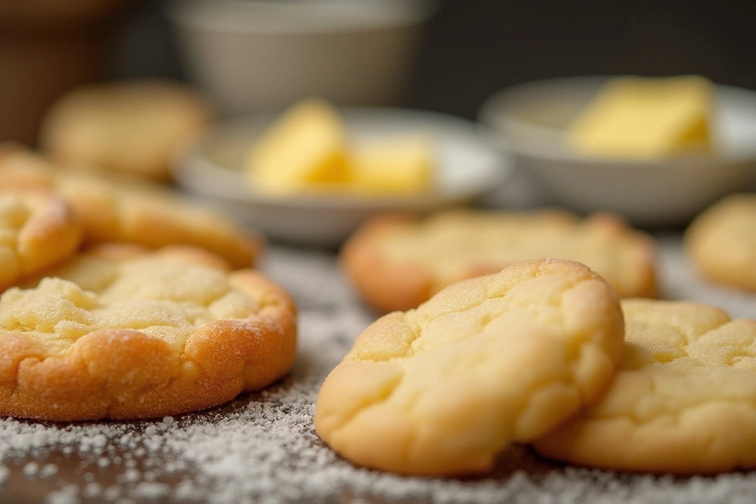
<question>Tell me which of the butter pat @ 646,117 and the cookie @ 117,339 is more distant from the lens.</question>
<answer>That's the butter pat.</answer>
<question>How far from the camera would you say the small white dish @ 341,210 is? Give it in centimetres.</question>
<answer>Maybe 41.2cm.</answer>
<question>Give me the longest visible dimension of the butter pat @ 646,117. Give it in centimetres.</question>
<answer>Estimated 4.5cm.</answer>
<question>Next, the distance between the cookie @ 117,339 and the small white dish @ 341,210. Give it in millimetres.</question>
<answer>Somewhere around 122mm.</answer>
